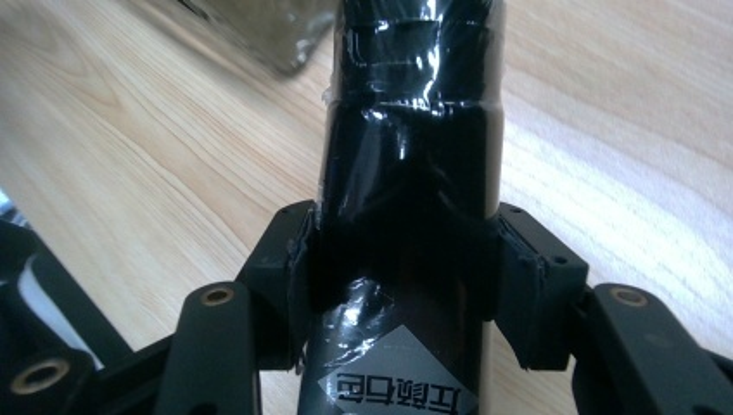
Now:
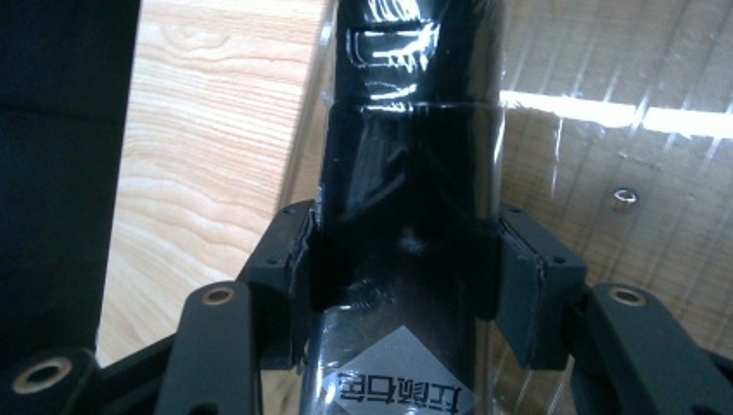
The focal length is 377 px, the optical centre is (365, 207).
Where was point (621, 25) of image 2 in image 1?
out of view
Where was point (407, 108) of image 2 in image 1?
moved
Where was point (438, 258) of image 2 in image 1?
moved
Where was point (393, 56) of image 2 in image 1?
moved
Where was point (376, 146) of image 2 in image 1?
moved
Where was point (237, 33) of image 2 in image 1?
out of view
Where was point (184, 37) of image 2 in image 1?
out of view
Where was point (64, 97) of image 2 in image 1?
out of view
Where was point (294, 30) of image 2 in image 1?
out of view
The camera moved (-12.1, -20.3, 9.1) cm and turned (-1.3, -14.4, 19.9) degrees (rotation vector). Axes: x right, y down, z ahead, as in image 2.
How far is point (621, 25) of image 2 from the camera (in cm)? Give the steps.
Match in image 1: out of view, so can't triangulate
Estimated depth ~ 12.1 cm
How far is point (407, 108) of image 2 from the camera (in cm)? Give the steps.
Match in image 1: it moved, so can't triangulate
Estimated depth ~ 7.5 cm
